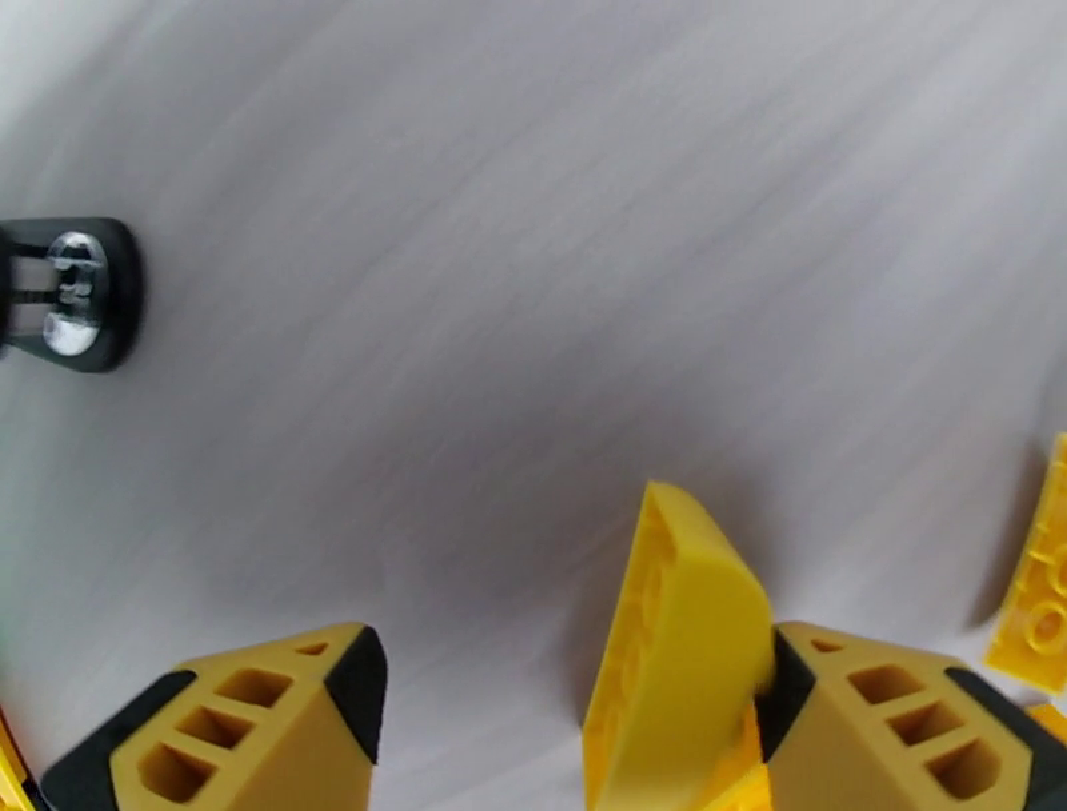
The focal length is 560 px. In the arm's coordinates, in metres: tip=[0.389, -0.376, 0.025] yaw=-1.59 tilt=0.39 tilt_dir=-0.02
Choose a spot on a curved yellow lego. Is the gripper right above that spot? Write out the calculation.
Curved yellow lego: at (679, 626)
Going straight down, the gripper lands at: (558, 639)
Offset right in the picture ≈ 0.015 m
Offset up in the picture ≈ 0.021 m
Picture right, in the arm's axes = (cos(yaw), sin(yaw)) = (cos(-1.59), sin(-1.59)) = (-0.019, -1.000)
Picture up, in the arm's axes = (-sin(yaw), cos(yaw)) = (1.000, -0.019)
Move = offset right * picture right + offset up * picture up = 0.015 * (-0.019, -1.000) + 0.021 * (1.000, -0.019) = (0.021, -0.015) m
Goal = tip + move = (0.389, -0.376) + (0.021, -0.015) = (0.410, -0.391) m
Length of the move = sqrt(0.021^2 + (-0.015)^2) = 0.026 m
Lined up (within 0.02 m)? 0.026 >= 0.02, so no
